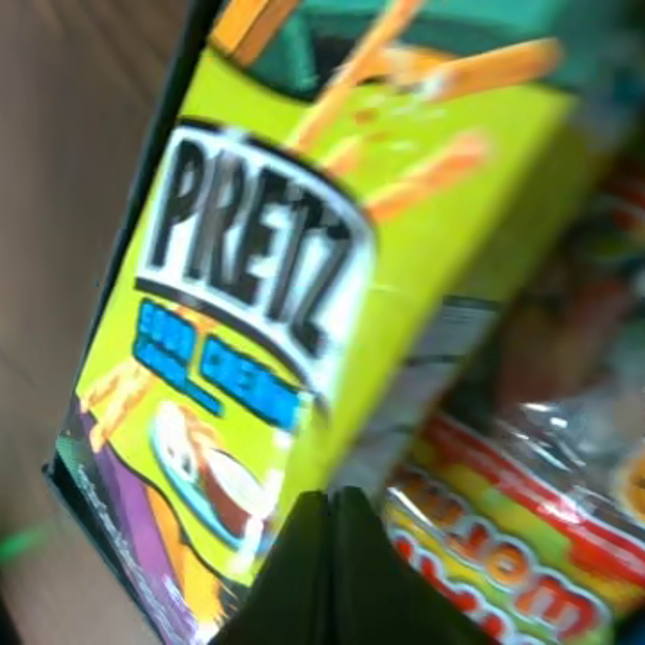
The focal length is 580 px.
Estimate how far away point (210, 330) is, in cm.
11.6
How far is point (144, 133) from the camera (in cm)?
25.3
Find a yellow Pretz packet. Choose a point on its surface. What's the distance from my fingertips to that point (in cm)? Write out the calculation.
Where the fingertips would meet: pixel (321, 533), depth ≈ 9.5 cm
Yellow Pretz packet: pixel (361, 205), depth ≈ 9.4 cm
Ahead = object depth − fingertip depth = 9.4 − 9.5 = -0.1 cm
Right of the fingertips ≈ 0.6 cm
Down from the fingertips ≈ -5.3 cm
Straight-line distance = √(ahead² + right² + down²) = √((-0.1)² + 0.6² + (-5.3)²) = 5.3 cm
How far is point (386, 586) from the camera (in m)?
0.06
